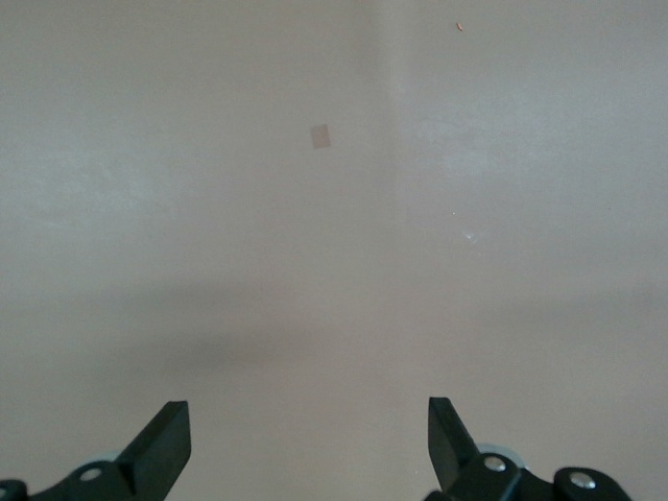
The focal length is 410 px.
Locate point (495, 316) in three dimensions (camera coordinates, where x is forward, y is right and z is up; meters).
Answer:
(0.576, 0.226, -0.088)

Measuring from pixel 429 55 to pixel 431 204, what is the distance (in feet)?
0.637

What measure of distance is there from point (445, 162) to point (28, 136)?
565 mm

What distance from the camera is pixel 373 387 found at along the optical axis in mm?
591

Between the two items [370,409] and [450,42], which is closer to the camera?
[450,42]

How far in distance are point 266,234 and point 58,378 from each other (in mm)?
376

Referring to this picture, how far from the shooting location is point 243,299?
1.881 ft

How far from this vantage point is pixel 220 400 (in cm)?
59.4

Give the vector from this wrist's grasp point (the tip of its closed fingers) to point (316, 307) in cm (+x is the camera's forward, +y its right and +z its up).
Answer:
(41.1, -1.9, -1.2)

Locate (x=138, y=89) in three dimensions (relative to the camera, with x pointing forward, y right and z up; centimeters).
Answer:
(53.5, -26.5, 22.1)

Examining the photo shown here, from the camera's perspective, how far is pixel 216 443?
0.602m

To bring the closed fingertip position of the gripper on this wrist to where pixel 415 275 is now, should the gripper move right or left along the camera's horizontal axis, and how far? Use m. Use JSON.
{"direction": "right", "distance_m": 0.121}

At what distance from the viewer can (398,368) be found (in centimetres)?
58.7

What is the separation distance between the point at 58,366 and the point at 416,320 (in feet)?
1.724

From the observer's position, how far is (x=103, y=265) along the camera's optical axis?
567 mm

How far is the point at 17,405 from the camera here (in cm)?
59.3

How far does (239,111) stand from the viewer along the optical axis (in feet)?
1.766

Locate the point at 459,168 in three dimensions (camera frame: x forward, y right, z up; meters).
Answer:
(0.548, 0.166, 0.118)

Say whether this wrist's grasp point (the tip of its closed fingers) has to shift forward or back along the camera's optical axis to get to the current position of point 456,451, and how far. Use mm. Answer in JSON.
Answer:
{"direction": "back", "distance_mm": 50}

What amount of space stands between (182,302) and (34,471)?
0.351 m

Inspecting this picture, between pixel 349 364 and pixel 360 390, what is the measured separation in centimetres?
4.4

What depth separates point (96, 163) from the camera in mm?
548

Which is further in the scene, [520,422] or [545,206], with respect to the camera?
[520,422]

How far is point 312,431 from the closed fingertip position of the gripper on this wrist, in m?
0.481

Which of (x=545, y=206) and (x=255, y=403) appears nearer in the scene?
(x=545, y=206)
